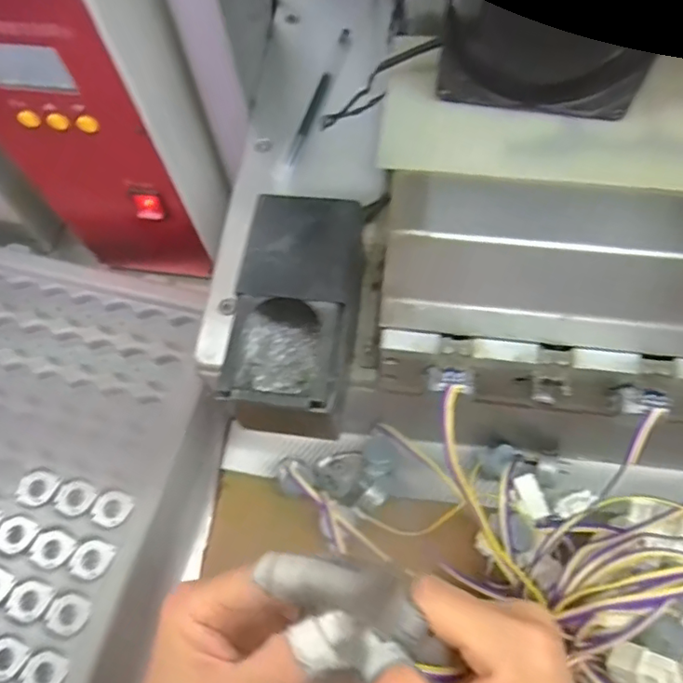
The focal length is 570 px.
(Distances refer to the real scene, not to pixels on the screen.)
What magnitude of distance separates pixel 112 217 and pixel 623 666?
18.16 inches

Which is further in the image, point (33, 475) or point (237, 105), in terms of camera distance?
point (33, 475)

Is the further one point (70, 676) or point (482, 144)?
point (70, 676)

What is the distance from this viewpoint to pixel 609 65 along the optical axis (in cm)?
25.7

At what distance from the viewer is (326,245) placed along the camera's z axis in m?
0.29

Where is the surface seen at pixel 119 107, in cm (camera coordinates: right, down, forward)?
(-13.6, -14.3, 34.9)

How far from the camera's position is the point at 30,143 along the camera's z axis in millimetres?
398

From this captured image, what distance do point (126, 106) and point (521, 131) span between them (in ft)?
0.77

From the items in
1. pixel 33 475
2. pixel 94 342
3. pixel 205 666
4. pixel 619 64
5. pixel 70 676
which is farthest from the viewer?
pixel 94 342

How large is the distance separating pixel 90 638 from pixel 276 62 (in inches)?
16.83

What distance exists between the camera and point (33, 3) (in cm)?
28.2

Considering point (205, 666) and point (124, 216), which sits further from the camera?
point (124, 216)

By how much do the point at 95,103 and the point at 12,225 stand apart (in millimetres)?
228

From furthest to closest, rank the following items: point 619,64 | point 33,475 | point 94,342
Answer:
1. point 94,342
2. point 33,475
3. point 619,64

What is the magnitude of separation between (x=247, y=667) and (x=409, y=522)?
0.635 ft

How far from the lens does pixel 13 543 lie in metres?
0.41

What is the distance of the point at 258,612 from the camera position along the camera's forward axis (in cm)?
23.2

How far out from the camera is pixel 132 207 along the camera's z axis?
43.9cm

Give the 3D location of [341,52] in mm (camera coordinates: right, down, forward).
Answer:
(0, -215, 424)

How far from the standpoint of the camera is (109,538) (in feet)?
1.34

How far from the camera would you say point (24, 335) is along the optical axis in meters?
0.49

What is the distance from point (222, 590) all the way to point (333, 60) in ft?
1.20

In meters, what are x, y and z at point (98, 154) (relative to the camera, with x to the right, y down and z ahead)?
(-0.164, -0.127, 0.385)
